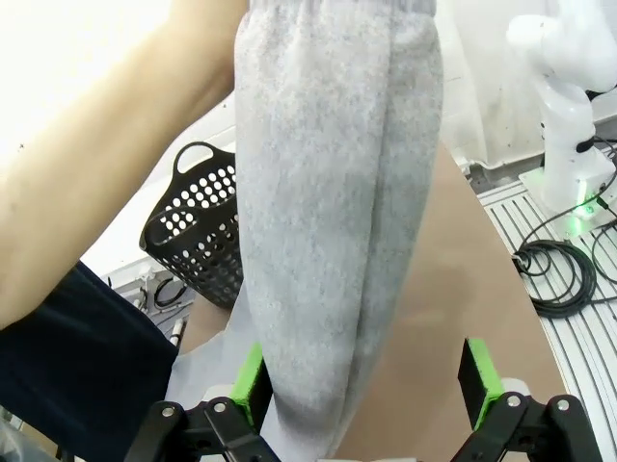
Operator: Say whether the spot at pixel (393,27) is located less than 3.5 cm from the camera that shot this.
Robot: No.
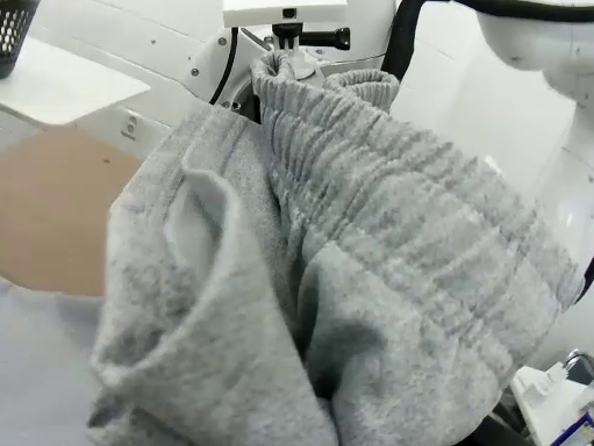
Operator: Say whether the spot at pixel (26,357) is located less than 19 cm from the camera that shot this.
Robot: No.
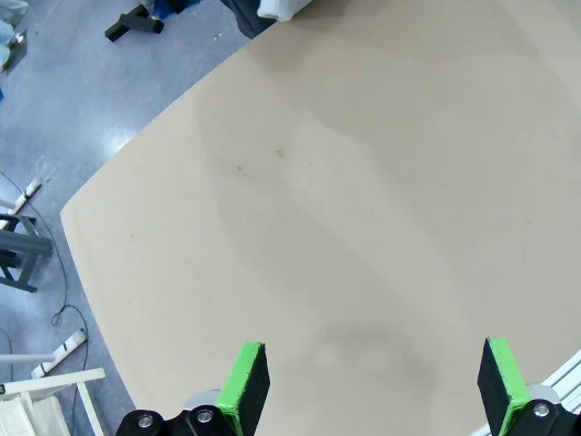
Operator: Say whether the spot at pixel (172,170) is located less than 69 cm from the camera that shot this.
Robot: Yes.
